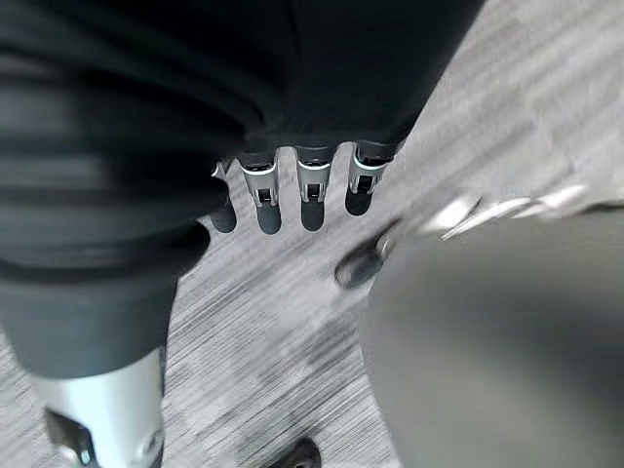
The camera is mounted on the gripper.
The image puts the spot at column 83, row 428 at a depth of 2.7 inches.
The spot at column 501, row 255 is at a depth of 7.3 inches.
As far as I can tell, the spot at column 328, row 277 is 23.8 inches from the camera.
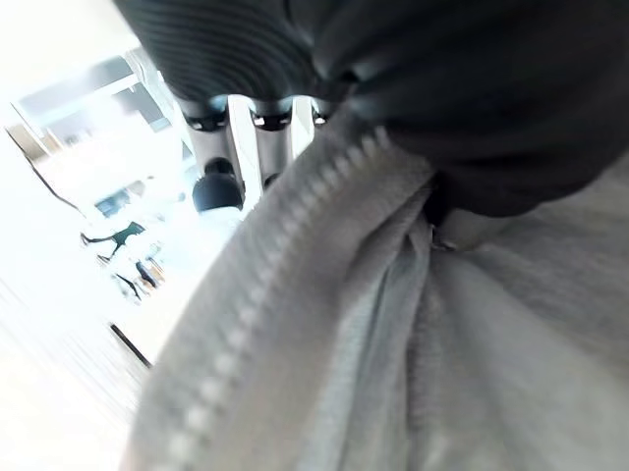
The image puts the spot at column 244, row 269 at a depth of 2.6 inches.
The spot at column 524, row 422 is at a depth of 3.1 inches.
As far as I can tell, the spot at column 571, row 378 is 3.1 inches from the camera.
